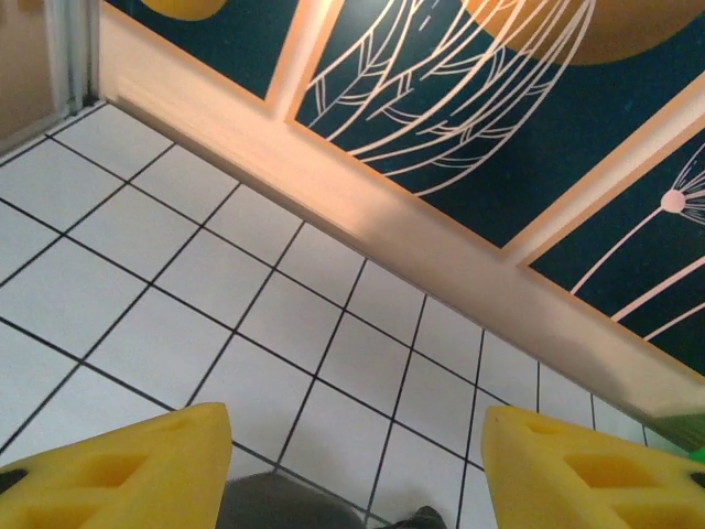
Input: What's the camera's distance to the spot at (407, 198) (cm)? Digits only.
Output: 55.2
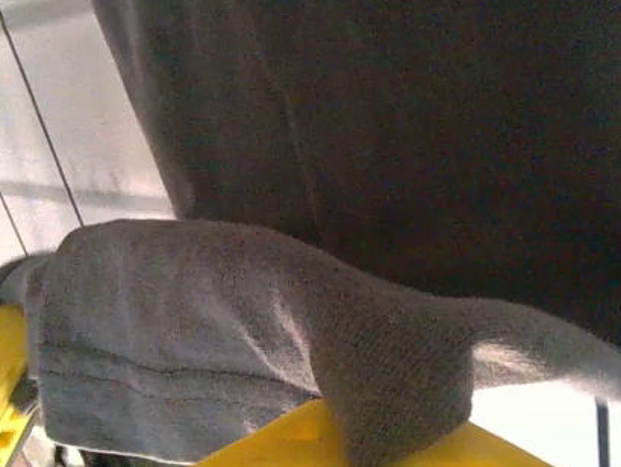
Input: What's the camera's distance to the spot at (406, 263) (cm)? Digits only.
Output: 20.5
